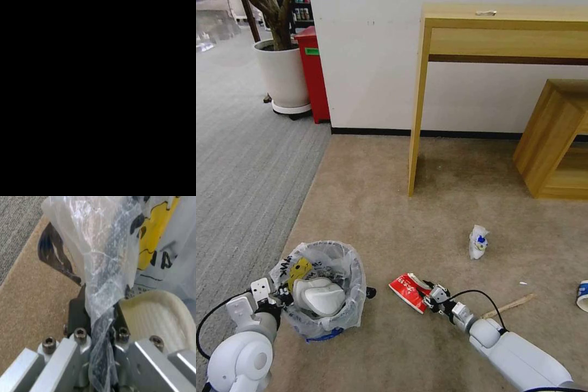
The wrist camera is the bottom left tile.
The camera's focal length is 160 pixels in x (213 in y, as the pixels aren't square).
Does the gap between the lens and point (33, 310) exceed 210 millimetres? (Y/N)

Y

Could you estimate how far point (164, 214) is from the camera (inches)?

It's roughly 5 inches from the lens.

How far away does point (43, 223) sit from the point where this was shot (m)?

Estimated at 0.43 metres.

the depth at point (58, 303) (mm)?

Somewhere near 363 millimetres.

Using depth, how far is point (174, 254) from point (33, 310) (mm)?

About 285 millimetres, straight-line.

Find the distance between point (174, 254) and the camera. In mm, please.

The camera is 174 millimetres from point (174, 254).

